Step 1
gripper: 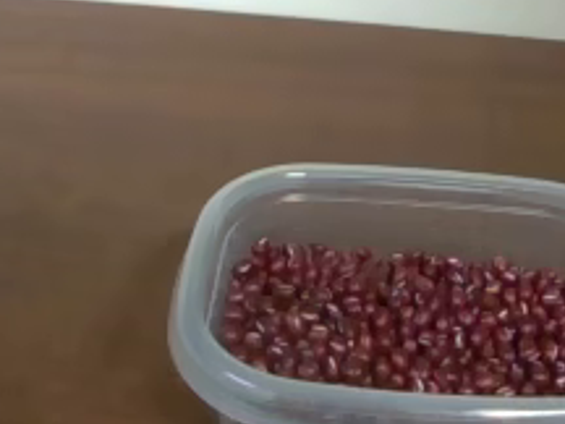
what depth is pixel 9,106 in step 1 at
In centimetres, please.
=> About 49.4 cm.
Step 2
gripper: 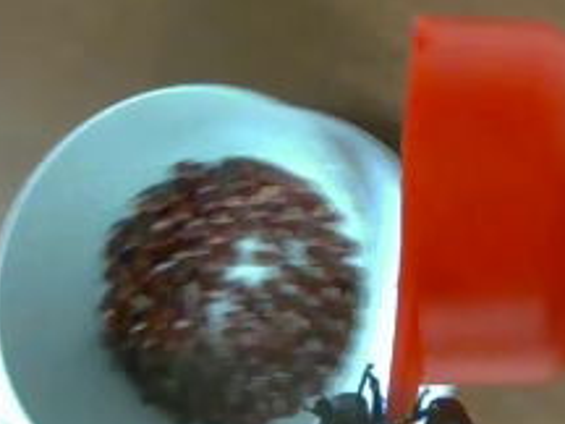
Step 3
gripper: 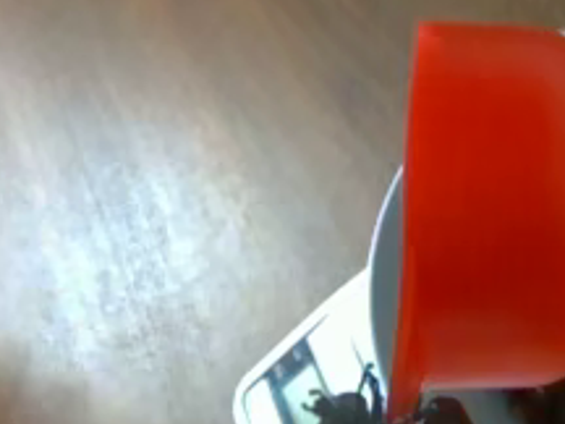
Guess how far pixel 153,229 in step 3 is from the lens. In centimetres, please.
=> Maybe 41.4 cm.
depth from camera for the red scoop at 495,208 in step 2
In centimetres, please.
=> I'd say 10.6 cm.
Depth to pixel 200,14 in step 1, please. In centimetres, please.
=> Pixel 200,14 in step 1 sits about 60.9 cm away.
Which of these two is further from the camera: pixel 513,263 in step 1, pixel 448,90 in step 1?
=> Pixel 448,90 in step 1 is further away.
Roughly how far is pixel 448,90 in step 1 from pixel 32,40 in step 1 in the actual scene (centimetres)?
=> My estimate is 26.8 cm.
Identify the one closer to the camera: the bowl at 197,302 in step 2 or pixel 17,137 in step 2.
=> The bowl at 197,302 in step 2 is the nearer one.
